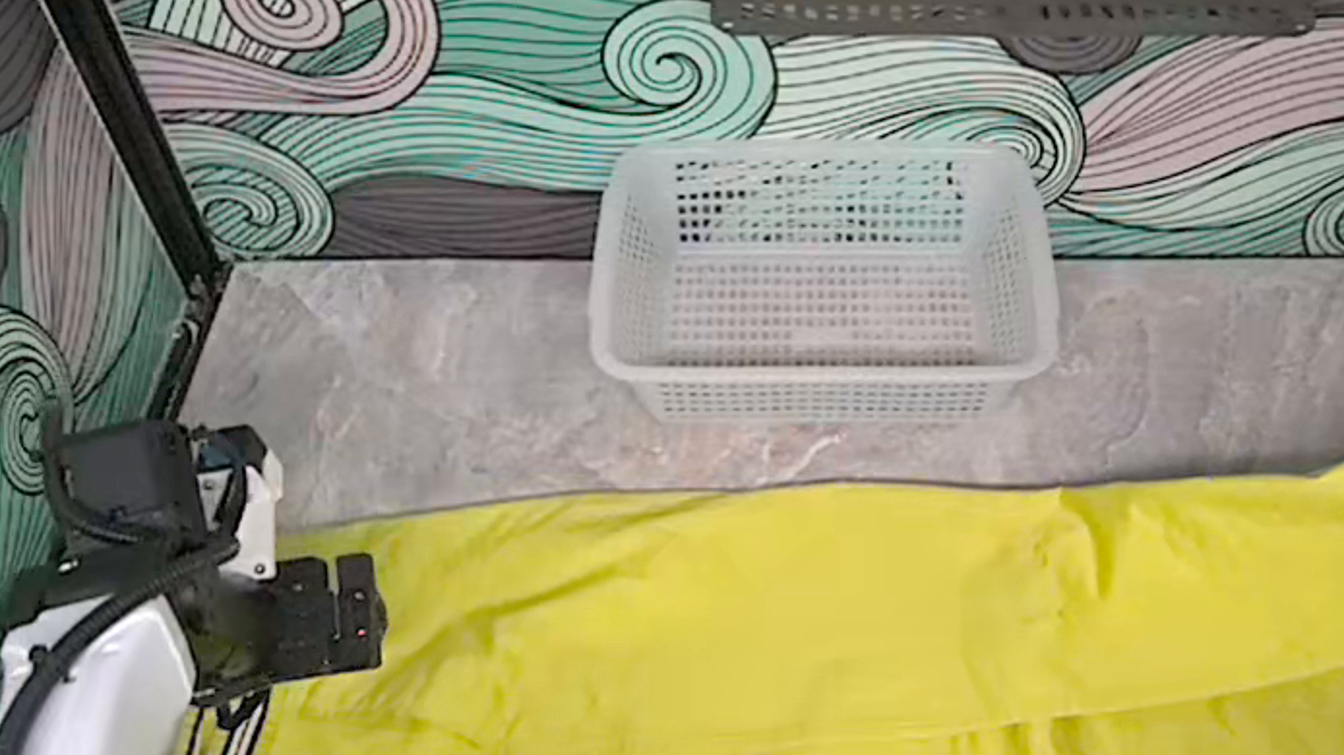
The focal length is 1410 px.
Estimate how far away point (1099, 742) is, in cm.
95.0
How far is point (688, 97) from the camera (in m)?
1.16
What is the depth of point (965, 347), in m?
1.17
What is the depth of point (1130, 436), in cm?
112.0
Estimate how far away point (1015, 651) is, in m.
0.96
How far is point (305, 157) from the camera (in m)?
1.20
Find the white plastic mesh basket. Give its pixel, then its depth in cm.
(746, 285), 121.4 cm
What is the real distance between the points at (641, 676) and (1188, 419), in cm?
48.3
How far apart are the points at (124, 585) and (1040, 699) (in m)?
0.58
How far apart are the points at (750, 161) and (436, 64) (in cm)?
26.6
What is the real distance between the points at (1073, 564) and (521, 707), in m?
0.40
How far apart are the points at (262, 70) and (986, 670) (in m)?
0.74
